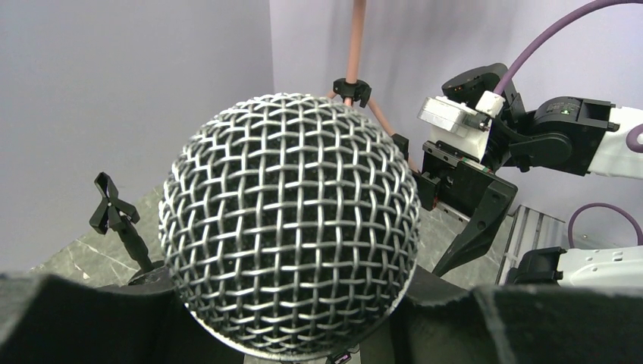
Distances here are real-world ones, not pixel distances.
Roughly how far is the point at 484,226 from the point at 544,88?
42.4 cm

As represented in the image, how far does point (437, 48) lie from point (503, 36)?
117 mm

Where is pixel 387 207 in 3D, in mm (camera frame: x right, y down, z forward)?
(13, 5, 65)

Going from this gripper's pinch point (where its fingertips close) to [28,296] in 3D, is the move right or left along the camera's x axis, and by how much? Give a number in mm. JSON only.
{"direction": "left", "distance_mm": 24}

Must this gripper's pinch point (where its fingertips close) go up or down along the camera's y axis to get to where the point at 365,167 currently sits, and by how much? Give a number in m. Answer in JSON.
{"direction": "up", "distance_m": 0.021}

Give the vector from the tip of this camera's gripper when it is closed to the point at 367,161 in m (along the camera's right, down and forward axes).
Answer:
(0.015, -0.022, -0.084)

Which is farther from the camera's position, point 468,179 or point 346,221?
point 468,179

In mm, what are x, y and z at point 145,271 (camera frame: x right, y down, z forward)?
(-272, 136, 507)

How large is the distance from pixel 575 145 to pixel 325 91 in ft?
2.046

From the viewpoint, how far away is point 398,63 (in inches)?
28.10

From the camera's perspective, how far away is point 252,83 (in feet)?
2.869

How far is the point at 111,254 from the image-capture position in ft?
1.984

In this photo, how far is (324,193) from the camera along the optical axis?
0.060 metres

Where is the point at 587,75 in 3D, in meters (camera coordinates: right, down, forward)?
(0.451, -0.183, 0.547)

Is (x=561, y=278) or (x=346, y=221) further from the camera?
(x=561, y=278)

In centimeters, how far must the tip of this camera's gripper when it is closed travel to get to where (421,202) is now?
29.2

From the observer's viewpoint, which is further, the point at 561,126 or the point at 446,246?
the point at 446,246

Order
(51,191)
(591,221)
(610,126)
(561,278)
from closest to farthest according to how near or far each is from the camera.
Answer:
(610,126) → (561,278) → (51,191) → (591,221)

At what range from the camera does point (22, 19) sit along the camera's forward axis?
44.7 cm

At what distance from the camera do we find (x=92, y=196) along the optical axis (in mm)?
627

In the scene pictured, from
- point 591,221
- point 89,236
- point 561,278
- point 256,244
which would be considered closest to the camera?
point 256,244

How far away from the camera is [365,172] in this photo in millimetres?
64

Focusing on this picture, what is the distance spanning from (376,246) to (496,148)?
1.177ft

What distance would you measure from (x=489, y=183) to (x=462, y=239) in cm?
6.2

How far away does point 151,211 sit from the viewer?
2.245 feet

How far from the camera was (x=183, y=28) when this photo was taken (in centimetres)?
64.9

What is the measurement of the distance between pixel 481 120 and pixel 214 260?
303 mm
